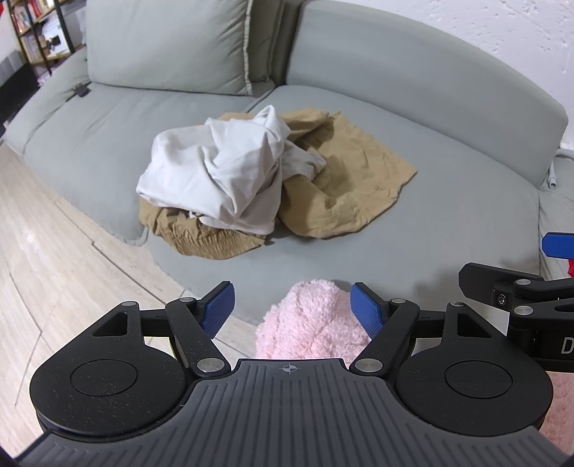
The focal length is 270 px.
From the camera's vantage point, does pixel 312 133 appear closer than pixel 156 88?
Yes

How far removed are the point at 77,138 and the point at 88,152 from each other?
131 mm

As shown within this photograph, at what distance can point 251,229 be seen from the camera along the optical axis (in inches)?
15.17

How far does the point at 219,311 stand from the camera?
0.371ft

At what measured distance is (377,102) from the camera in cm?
71.5

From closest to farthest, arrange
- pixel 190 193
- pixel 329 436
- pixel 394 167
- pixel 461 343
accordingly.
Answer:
1. pixel 329 436
2. pixel 461 343
3. pixel 190 193
4. pixel 394 167

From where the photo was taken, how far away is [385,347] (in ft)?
0.226

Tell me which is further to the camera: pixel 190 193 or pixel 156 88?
pixel 156 88

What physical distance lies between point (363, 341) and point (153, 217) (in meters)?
0.349

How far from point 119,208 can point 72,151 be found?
356 mm

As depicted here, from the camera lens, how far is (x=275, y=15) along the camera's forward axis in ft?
2.053

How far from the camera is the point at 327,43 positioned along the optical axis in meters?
0.679

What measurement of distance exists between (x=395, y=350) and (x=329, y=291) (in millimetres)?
251

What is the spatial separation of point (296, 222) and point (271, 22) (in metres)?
0.647

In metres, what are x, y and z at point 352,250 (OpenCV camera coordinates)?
(0.096, 0.040, 0.427)

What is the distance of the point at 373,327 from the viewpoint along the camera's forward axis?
10.6 cm

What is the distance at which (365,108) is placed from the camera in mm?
693

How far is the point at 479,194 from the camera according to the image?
0.533 metres

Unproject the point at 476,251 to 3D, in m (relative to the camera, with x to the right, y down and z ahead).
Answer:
(0.359, 0.051, 0.438)

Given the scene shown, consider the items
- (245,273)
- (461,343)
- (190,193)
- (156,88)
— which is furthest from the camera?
(156,88)

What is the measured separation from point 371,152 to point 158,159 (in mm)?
439

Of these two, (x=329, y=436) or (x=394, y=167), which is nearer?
(x=329, y=436)

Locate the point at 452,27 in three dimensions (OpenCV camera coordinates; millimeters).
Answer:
(494, -617, 551)
